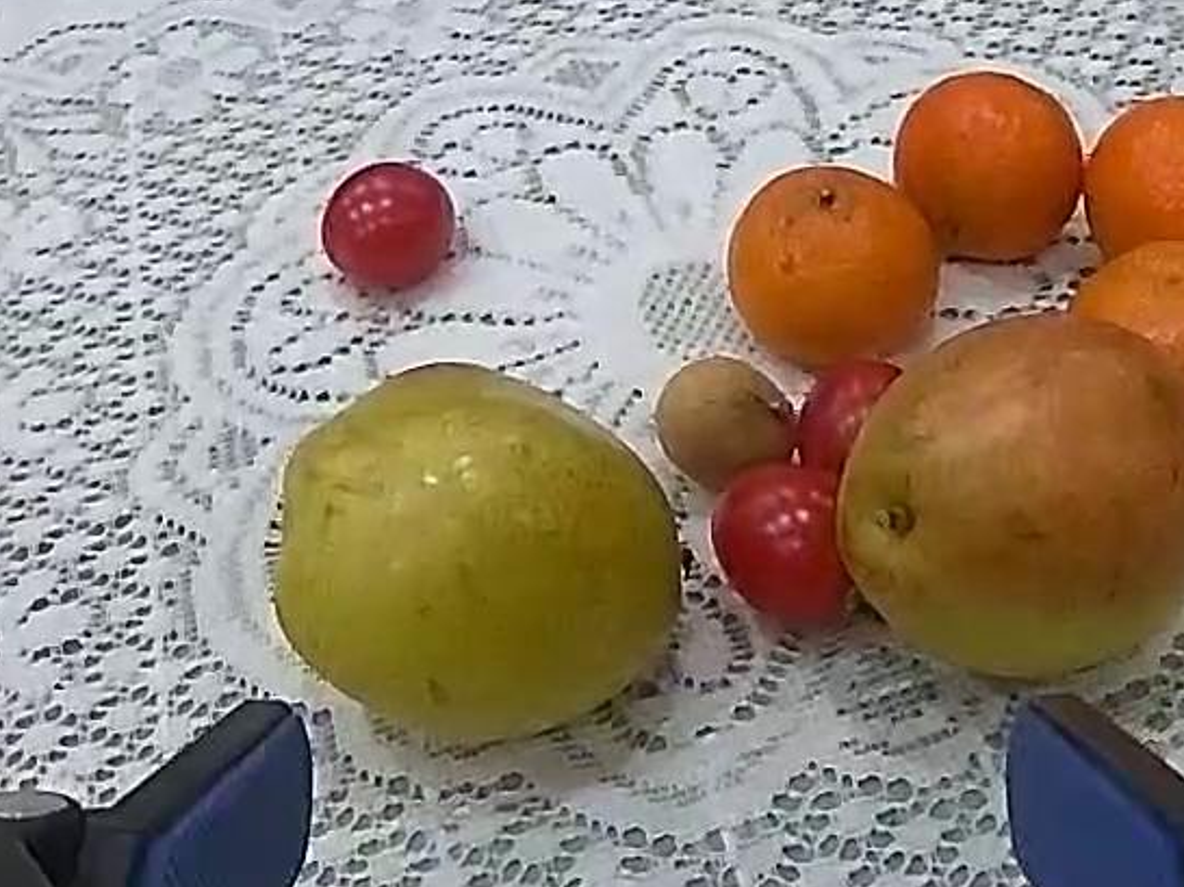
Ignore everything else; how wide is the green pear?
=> 7.2 centimetres, roughly.
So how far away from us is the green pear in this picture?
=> 25.7 centimetres.
